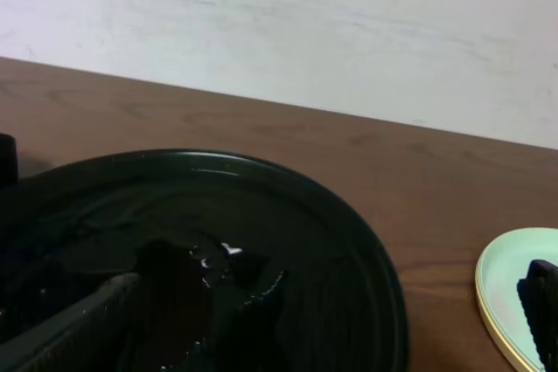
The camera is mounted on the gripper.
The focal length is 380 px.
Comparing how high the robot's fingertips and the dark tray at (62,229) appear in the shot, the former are lower.
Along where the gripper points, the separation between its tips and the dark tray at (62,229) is 19.1 centimeters.
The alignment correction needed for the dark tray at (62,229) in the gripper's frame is 22.4 centimeters left and 11.5 centimeters down.
